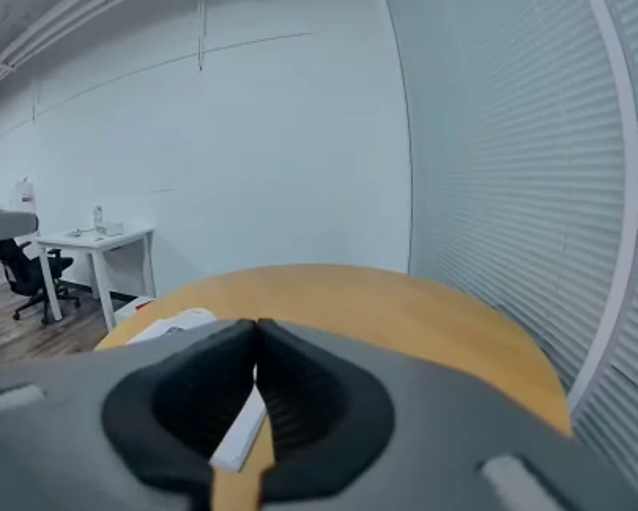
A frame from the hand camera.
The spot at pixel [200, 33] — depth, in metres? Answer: 1.224 metres.
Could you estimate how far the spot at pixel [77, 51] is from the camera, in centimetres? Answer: 108.1 centimetres.
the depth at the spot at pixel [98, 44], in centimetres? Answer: 110.8 centimetres.
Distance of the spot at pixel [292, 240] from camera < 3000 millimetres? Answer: Yes.
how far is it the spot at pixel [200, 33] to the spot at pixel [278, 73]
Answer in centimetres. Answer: 80.7 centimetres.
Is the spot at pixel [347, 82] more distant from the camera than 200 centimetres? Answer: No.
